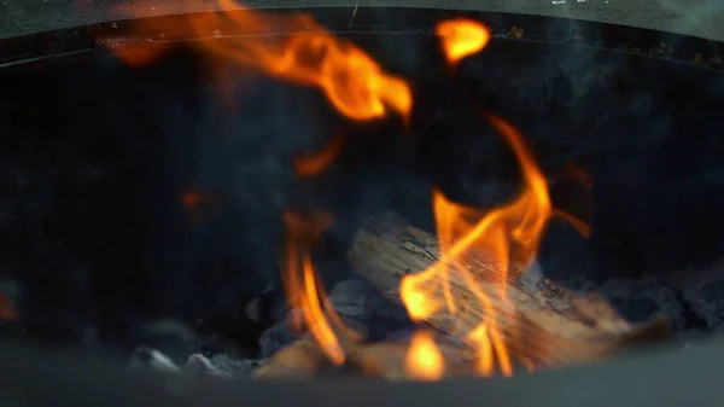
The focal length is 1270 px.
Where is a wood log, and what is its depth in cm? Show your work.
Position in the image: (515, 315)
Endpoints: (351, 245), (663, 337)
Apparent size = √((663 − 351)² + (337 − 245)²) = 325 px
Physical size ≈ 26.7 cm
Depth = focal length × physical size / apparent size = 1270 × 26.7 / 325 = 104.3 cm
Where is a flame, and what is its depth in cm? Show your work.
Position in the image: (489, 240)
Endpoints: (479, 371), (520, 134)
Apparent size = √((520 − 479)² + (371 − 134)²) = 241 px
Physical size ≈ 20.2 cm
Depth = focal length × physical size / apparent size = 1270 × 20.2 / 241 = 106.4 cm
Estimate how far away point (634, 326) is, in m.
1.03
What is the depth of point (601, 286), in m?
1.07
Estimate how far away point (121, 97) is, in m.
0.99
